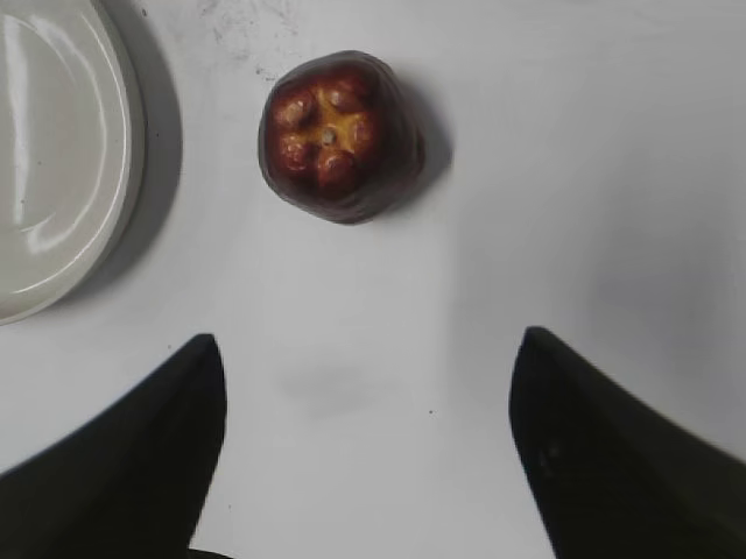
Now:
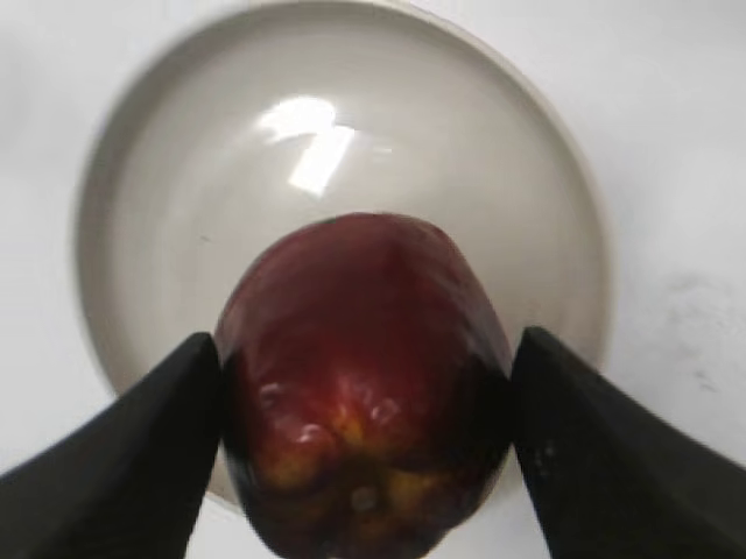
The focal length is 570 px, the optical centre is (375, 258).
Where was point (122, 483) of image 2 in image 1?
on the gripper
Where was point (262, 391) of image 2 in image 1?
moved
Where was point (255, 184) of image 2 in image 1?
out of view
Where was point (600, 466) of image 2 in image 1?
on the gripper
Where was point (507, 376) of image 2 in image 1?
on the gripper
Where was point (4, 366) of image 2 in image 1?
out of view
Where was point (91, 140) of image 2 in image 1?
out of view
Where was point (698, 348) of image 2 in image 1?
[264, 67]
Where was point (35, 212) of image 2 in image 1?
out of view
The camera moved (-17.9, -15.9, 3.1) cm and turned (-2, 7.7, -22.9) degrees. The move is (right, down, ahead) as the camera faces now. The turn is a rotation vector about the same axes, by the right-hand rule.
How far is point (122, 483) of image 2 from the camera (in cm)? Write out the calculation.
Match in image 1: it moves with the camera, so can't triangulate
Estimated depth ≈ 6.8 cm
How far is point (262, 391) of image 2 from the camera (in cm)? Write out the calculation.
Match in image 1: it moved, so can't triangulate
Estimated depth ≈ 9.8 cm
